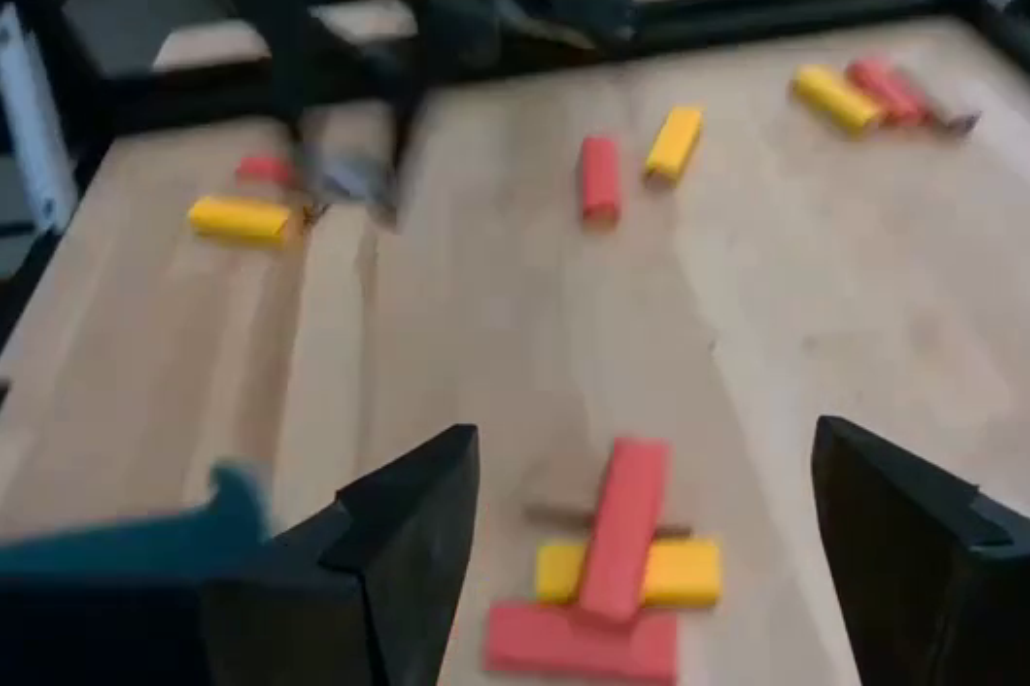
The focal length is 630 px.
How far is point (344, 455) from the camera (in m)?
0.316
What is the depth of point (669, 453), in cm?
30.3
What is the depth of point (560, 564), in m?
0.259
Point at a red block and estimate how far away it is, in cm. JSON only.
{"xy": [541, 644], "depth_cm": 24.1}
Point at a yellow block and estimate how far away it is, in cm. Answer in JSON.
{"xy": [683, 560], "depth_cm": 25.6}
